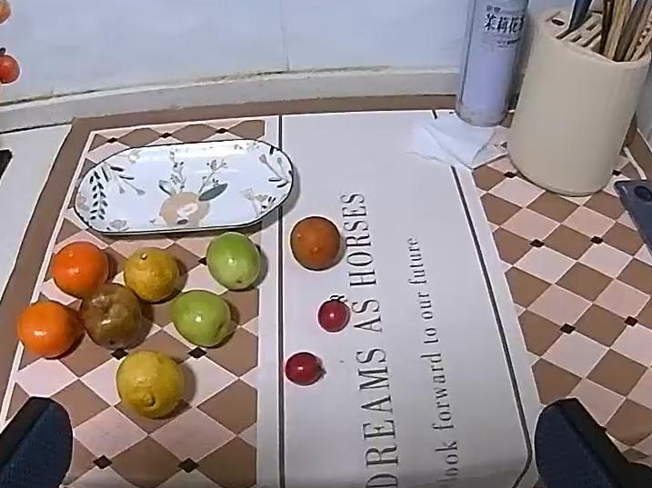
(1) Should I tell someone to clear more table space for the green apple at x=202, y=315 than for the plate at x=206, y=184?
Solution: no
(2) If this photo were printed on thin paper and viewed through the back against a light, would the phone appear to the right or left of the green apple?
Solution: left
(3) Is the green apple's pixel x-coordinate greater than half the image width?
Solution: no
(4) When packing a bag, which of the plate at x=206, y=184 or the green apple is the less bulky item to fit in?
Solution: the green apple
